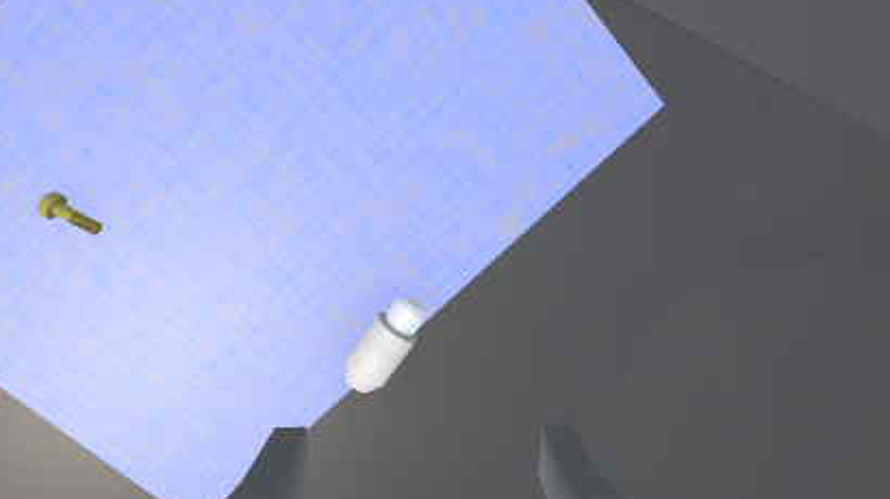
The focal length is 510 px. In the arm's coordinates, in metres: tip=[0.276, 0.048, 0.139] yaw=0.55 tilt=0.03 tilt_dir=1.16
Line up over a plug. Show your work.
Plug: at (385, 346)
Spot straight below the gripper: (420, 327)
Gap right in the picture ~ -0.015 m
Gap up in the picture ~ 0.000 m
Picture right, in the arm's axes = (cos(yaw), sin(yaw)) = (cos(0.55), sin(0.55)) = (0.853, 0.523)
Picture up, in the arm's axes = (-sin(yaw), cos(yaw)) = (-0.523, 0.853)
Move = gap right * picture right + gap up * picture up = -0.015 * (0.853, 0.523) + 0.000 * (-0.523, 0.853) = (-0.013, -0.008) m
Target = tip + move = (0.276, 0.048) + (-0.013, -0.008) = (0.263, 0.040) m
Length of the move = sqrt((-0.013)**2 + (-0.008)**2) = 0.015 m
Lined up before the move (within 0.02 m)? 0.015 < 0.02, so yes
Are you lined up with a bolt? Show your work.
Bolt: at (64, 211)
Spot straight below the gripper: (420, 327)
Gap right in the picture ~ -0.149 m
Gap up in the picture ~ 0.059 m
Picture right, in the arm's axes = (cos(yaw), sin(yaw)) = (cos(0.55), sin(0.55)) = (0.853, 0.523)
Picture up, in the arm's axes = (-sin(yaw), cos(yaw)) = (-0.523, 0.853)
Move = gap right * picture right + gap up * picture up = -0.149 * (0.853, 0.523) + 0.059 * (-0.523, 0.853) = (-0.158, -0.028) m
Target = tip + move = (0.276, 0.048) + (-0.158, -0.028) = (0.118, 0.020) m
Length of the move = sqrt((-0.158)**2 + (-0.028)**2) = 0.160 m
Lined up (within 0.02 m)? 0.160 >= 0.02, so no
